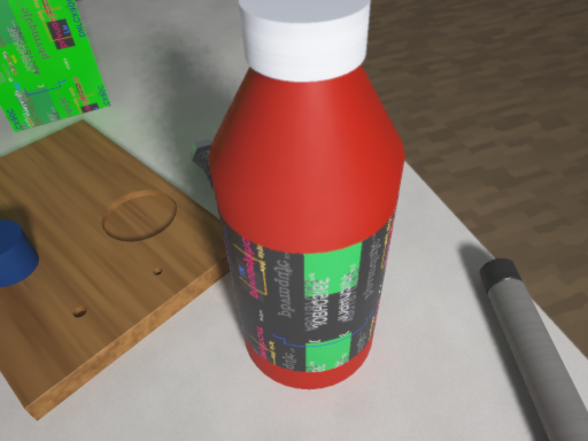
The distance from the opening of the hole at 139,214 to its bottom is 4 mm.
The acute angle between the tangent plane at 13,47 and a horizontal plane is 90°.
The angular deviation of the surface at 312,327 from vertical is 0°.
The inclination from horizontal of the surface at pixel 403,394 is 0°.
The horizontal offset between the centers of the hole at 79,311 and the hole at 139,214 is 61 mm.
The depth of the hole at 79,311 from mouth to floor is 3 mm.
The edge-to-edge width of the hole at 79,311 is 6 mm.
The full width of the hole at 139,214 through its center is 39 mm.
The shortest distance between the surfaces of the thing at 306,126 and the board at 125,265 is 21 mm.
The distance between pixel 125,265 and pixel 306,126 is 143 mm.
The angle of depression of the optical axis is 45°.
